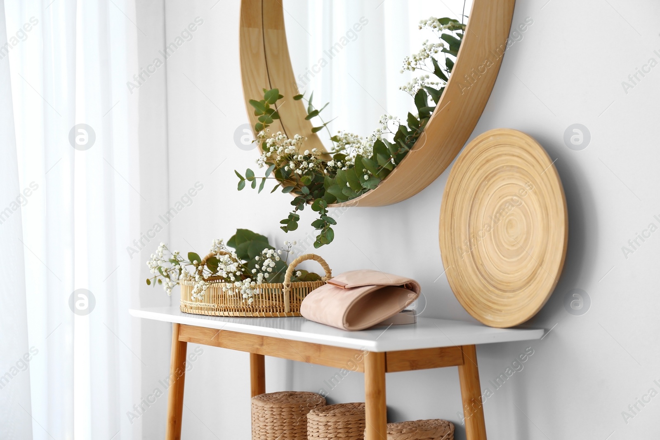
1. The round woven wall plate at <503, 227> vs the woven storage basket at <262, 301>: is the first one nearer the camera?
Yes
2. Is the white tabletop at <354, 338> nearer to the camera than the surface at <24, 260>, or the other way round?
The white tabletop at <354, 338>
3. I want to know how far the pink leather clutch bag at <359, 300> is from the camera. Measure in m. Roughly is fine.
1.7 metres
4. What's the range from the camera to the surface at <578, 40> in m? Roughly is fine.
1.6 metres
